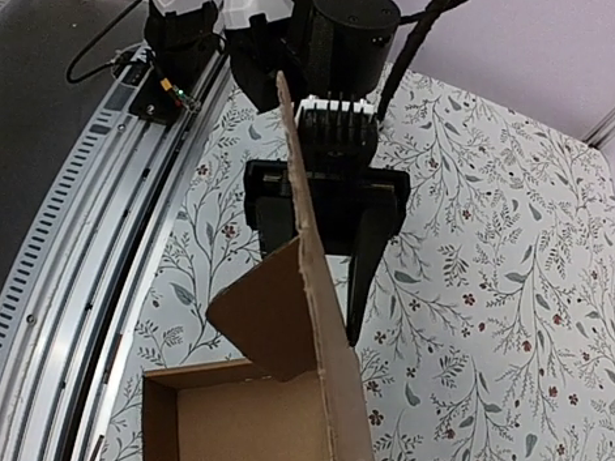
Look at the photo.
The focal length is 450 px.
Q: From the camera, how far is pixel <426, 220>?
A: Approximately 23.0 in.
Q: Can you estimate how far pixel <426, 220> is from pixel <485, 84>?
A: Approximately 14.2 in.
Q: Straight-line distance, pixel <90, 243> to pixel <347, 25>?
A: Approximately 15.3 in.
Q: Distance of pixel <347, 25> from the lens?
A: Approximately 9.4 in.
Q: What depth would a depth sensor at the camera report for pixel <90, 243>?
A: Approximately 18.9 in.
